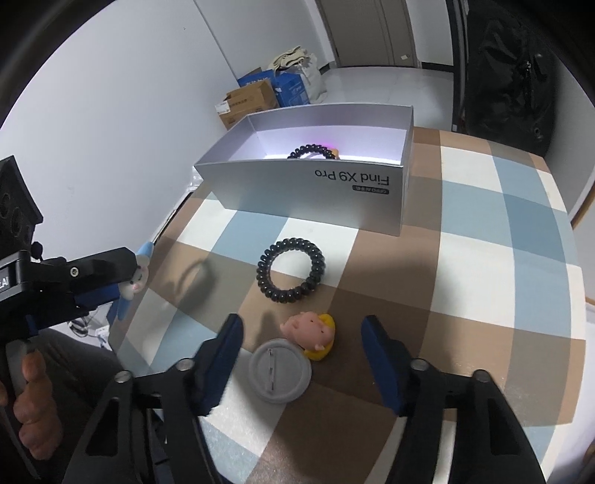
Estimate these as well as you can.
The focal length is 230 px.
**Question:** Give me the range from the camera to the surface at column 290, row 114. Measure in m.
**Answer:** Around 0.203 m

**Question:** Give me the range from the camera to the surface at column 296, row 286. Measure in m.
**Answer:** Around 0.160 m

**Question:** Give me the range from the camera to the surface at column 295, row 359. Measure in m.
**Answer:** Around 0.130 m

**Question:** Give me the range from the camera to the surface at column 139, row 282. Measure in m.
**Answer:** Around 0.106 m

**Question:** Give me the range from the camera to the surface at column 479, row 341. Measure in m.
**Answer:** Around 0.101 m

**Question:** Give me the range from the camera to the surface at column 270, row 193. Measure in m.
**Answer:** Around 0.178 m

